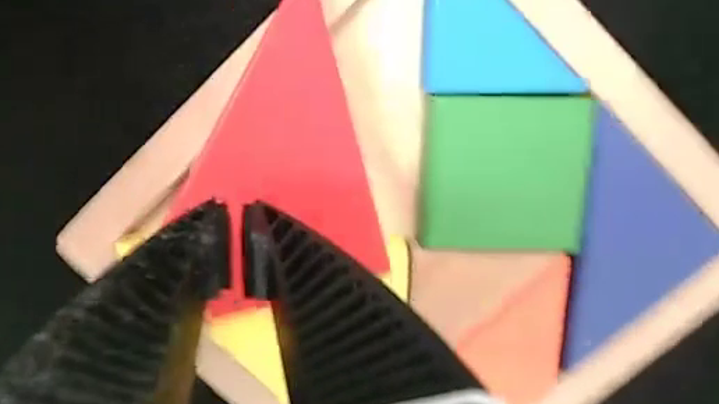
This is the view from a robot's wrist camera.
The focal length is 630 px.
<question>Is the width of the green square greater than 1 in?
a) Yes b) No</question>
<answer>a</answer>
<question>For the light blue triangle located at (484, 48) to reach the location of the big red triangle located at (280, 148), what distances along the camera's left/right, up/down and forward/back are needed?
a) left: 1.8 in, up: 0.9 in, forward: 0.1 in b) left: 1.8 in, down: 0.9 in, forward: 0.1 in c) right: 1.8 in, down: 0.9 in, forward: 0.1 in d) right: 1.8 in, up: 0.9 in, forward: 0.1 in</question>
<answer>b</answer>
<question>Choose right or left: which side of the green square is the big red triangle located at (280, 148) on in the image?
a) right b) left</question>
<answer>b</answer>
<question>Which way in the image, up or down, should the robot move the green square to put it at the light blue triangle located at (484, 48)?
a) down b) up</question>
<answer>b</answer>
